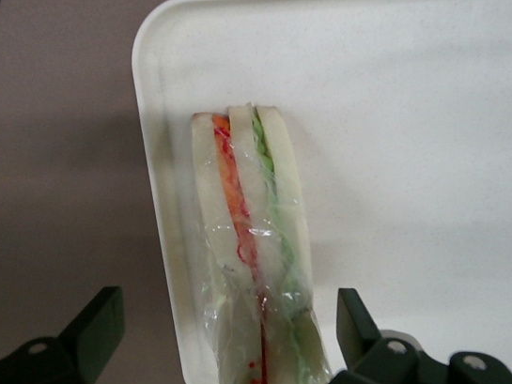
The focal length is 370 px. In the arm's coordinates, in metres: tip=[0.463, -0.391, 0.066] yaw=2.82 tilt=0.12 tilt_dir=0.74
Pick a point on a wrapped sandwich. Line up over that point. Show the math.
Wrapped sandwich: at (256, 256)
Going straight down, the gripper lands at: (232, 293)
Gap right in the picture ≈ 0.010 m
Gap up in the picture ≈ 0.017 m
Picture right, in the arm's axes = (cos(yaw), sin(yaw)) = (cos(2.82), sin(2.82)) = (-0.949, 0.316)
Picture up, in the arm's axes = (-sin(yaw), cos(yaw)) = (-0.316, -0.949)
Move = gap right × picture right + gap up × picture up = 0.010 × (-0.949, 0.316) + 0.017 × (-0.316, -0.949) = (-0.015, -0.013) m
Goal = tip + move = (0.463, -0.391) + (-0.015, -0.013) = (0.448, -0.404) m
Distance to move = √((-0.015)² + (-0.013)²) = 0.01985 m
Lined up before moving (within 0.02 m)? 0.01985 < 0.02, so yes
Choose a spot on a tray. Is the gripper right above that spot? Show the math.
Tray: at (426, 134)
Going straight down, the gripper lands at: (232, 293)
Gap right in the picture ≈ 0.101 m
Gap up in the picture ≈ 0.062 m
Picture right, in the arm's axes = (cos(yaw), sin(yaw)) = (cos(2.82), sin(2.82)) = (-0.949, 0.316)
Picture up, in the arm's axes = (-sin(yaw), cos(yaw)) = (-0.316, -0.949)
Move = gap right × picture right + gap up × picture up = 0.101 × (-0.949, 0.316) + 0.062 × (-0.316, -0.949) = (-0.115, -0.027) m
Goal = tip + move = (0.463, -0.391) + (-0.115, -0.027) = (0.348, -0.418) m
Distance to move = √((-0.115)² + (-0.027)²) = 0.118 m
Lined up (within 0.02 m)? 0.118 ≥ 0.02, so no
